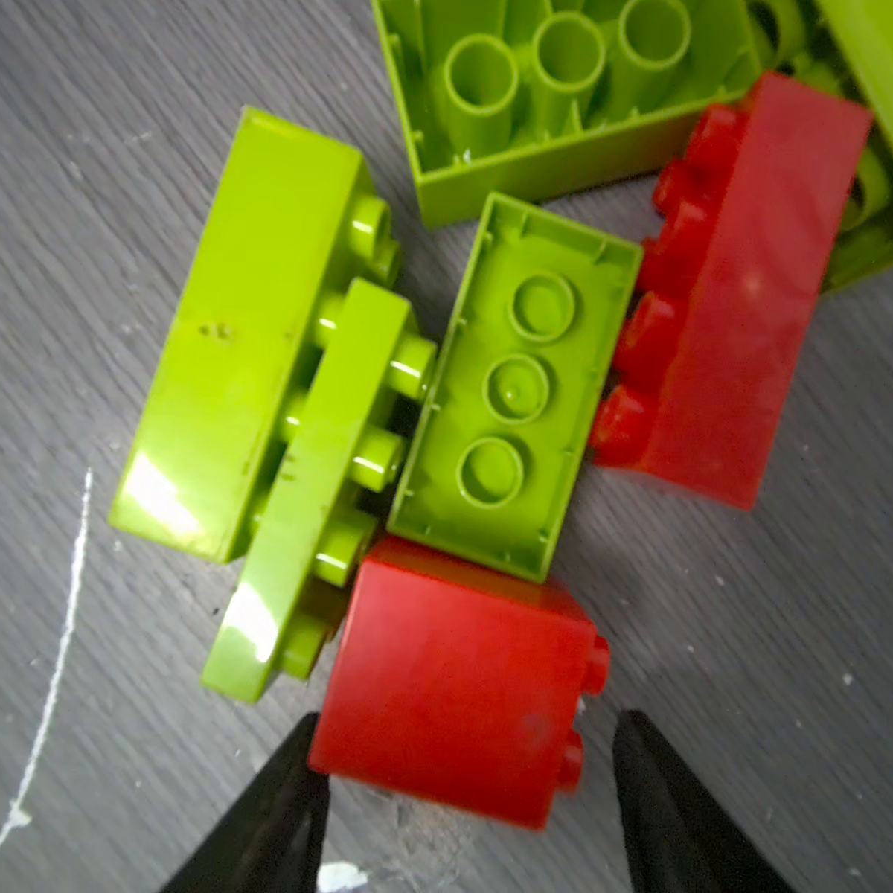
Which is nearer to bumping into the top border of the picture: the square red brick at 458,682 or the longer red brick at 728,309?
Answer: The longer red brick
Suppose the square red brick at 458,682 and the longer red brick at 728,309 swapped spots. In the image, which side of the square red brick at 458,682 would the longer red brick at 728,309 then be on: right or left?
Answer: Left
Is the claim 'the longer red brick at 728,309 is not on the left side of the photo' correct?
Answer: Yes
